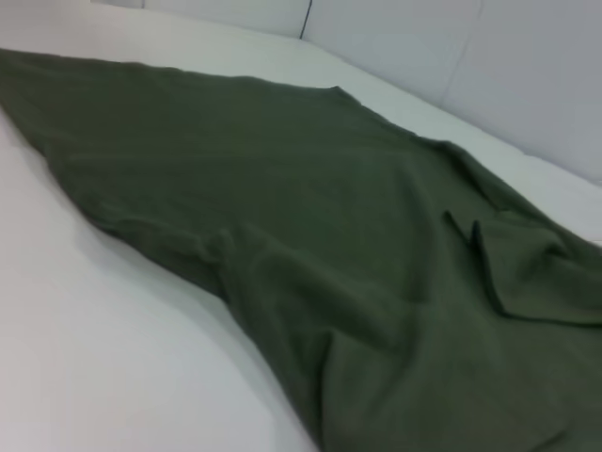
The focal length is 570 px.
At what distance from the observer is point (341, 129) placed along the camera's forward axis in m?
0.701

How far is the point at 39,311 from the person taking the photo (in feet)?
0.850

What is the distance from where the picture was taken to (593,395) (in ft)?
1.103

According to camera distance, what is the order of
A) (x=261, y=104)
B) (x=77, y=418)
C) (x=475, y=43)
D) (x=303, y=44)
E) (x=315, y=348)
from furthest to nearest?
(x=303, y=44) > (x=475, y=43) > (x=261, y=104) > (x=315, y=348) > (x=77, y=418)

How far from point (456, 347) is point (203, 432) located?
162 millimetres

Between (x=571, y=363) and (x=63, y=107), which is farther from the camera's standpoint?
(x=63, y=107)

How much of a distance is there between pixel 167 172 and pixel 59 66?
0.236 meters

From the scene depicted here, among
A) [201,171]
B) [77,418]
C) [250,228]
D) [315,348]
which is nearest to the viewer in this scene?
[77,418]

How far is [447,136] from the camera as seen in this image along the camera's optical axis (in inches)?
34.08

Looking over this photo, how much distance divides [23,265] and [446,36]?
0.943m

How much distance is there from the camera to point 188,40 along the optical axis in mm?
901

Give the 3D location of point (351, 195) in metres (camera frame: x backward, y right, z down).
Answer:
(-0.508, 0.050, -0.031)

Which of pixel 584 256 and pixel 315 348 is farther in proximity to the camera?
pixel 584 256

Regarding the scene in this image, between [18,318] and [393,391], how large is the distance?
0.565 ft

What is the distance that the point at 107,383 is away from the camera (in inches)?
9.21

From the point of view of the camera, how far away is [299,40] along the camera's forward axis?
1.269m

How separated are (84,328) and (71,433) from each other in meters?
0.060

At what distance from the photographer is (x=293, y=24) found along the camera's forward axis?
49.62 inches

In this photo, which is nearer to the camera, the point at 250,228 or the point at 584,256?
the point at 250,228

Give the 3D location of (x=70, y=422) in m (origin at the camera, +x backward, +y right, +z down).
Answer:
(-0.212, -0.082, 0.071)

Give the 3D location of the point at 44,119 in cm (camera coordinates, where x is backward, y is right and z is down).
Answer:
(-45.5, -19.6, -8.7)

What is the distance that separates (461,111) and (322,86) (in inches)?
11.44

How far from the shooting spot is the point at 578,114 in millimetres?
894
